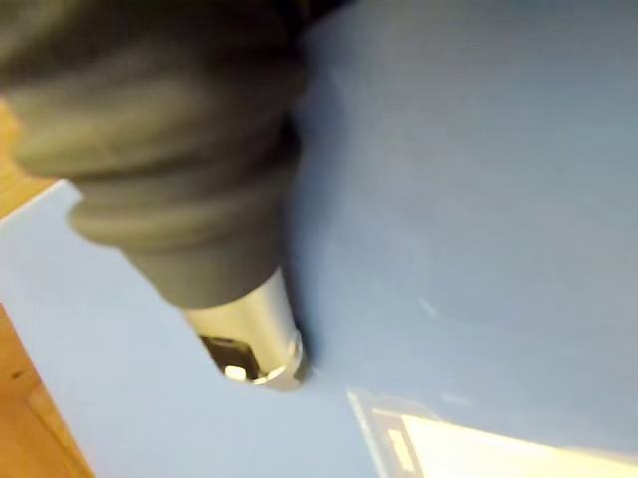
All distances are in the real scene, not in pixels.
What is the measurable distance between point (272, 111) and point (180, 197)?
2.8cm

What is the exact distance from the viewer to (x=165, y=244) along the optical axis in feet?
0.23

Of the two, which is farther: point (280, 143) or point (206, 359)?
point (206, 359)

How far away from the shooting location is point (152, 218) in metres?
0.07

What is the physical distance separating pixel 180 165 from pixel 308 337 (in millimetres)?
92

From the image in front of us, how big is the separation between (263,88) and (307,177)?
0.147 ft

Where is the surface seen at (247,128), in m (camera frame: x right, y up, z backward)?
(-0.013, 0.026, -0.064)

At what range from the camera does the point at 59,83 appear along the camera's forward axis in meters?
0.05

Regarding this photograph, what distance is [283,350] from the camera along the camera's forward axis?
10.7cm

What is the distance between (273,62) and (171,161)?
3.0cm

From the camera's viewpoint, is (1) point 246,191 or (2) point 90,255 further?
(2) point 90,255

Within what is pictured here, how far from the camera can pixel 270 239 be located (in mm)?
84

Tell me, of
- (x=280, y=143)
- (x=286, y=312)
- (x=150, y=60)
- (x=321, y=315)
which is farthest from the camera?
(x=321, y=315)

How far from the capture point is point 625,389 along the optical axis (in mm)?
135

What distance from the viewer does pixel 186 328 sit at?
0.438ft

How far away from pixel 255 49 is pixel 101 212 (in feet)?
0.16

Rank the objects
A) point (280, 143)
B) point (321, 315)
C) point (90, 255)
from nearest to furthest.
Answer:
point (280, 143) → point (321, 315) → point (90, 255)

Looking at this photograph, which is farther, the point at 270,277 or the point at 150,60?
the point at 270,277

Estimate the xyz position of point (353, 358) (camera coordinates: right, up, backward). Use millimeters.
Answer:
(21, -51, -142)

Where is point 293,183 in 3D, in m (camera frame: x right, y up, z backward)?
(-0.004, 0.020, -0.092)

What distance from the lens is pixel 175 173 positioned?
63mm

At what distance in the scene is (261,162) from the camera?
0.236ft

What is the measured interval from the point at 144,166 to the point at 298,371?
0.10 m
